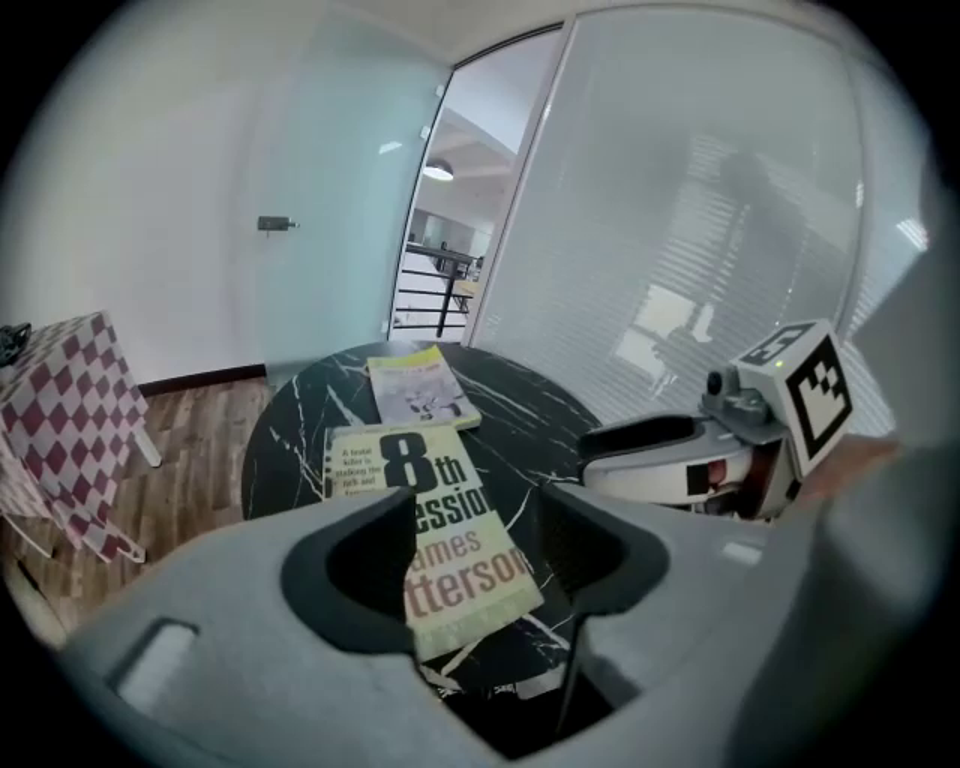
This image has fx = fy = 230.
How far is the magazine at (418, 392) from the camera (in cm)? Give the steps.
Real size ≈ 18.2 cm
Endpoints: (376, 401), (460, 385)
Size in pixels = √((460 − 376)² + (401 − 385)²) = 86 px
Distance = focal length × real size ÷ size in pixels = 230 × 18.2 ÷ 86 = 48.7 cm
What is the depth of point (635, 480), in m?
0.103
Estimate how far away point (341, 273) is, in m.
1.348
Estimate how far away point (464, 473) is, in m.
0.248
